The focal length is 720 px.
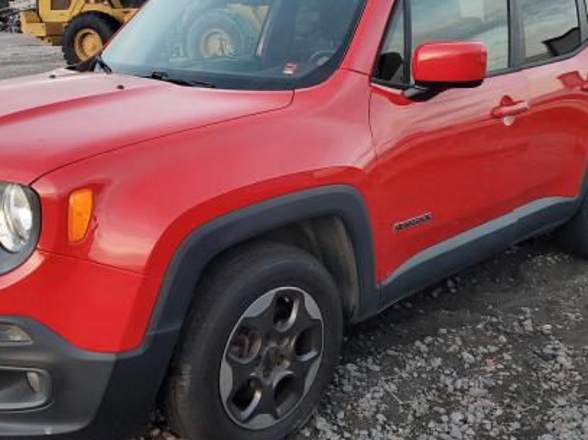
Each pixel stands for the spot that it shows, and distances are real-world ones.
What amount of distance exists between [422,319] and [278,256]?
149 centimetres

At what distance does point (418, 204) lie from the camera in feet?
9.67

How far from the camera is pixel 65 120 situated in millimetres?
2326

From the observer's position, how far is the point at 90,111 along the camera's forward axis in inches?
95.5

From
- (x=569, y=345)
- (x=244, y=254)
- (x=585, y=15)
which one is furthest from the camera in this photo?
(x=585, y=15)

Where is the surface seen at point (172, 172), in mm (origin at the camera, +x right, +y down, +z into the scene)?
(-362, -143, 2147)

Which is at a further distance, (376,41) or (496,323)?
(496,323)

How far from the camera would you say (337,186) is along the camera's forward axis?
2.55m

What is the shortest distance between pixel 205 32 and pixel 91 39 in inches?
554

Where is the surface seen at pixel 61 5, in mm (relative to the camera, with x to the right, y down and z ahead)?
(-5758, -5324, 17514)

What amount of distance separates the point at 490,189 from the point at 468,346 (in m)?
0.75

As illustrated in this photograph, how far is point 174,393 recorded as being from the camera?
2334 mm

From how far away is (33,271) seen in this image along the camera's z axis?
2001 millimetres

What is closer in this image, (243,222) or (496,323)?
(243,222)

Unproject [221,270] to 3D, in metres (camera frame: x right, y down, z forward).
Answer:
(-0.23, 0.16, 2.34)

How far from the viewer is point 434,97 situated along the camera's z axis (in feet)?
9.70

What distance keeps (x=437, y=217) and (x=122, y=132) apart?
1445 millimetres

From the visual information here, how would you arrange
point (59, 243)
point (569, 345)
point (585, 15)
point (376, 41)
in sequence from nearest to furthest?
point (59, 243) → point (376, 41) → point (569, 345) → point (585, 15)

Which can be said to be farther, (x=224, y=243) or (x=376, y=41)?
(x=376, y=41)

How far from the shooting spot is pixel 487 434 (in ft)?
9.24

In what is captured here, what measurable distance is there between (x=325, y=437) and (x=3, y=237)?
1.39 meters

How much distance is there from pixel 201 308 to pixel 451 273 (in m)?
1.44

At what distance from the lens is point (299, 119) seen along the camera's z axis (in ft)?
8.28
